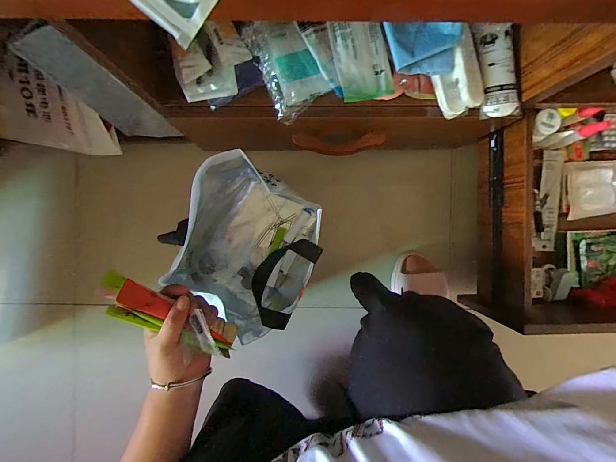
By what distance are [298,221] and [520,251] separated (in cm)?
39.8

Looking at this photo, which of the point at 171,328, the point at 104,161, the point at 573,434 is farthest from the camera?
the point at 104,161

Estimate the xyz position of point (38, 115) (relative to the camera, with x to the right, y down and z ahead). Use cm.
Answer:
(-44.9, -19.2, 49.5)

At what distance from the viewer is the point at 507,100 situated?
0.398 m

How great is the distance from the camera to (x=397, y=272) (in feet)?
2.059

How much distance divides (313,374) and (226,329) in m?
0.321

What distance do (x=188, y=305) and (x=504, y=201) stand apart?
0.511m

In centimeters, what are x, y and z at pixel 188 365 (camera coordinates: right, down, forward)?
(-13.0, 14.6, 32.3)

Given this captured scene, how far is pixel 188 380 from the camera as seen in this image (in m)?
0.322

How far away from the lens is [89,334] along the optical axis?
74.1 centimetres

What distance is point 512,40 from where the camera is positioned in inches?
15.85

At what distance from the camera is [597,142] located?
54.9 cm

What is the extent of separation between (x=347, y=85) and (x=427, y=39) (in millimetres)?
114

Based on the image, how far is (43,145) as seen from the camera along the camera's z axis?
526 mm

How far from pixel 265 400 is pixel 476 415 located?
0.455 m

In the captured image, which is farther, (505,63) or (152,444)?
(505,63)

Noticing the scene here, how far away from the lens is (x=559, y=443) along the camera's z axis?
0.204m

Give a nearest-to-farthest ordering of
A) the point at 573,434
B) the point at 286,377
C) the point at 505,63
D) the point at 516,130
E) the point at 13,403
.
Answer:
the point at 573,434, the point at 505,63, the point at 516,130, the point at 286,377, the point at 13,403

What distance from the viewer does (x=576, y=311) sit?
537 millimetres

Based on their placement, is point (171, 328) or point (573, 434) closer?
point (573, 434)

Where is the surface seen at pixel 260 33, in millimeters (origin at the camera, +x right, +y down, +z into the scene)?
(-58, -240, 360)

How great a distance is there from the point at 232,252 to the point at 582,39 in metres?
0.608
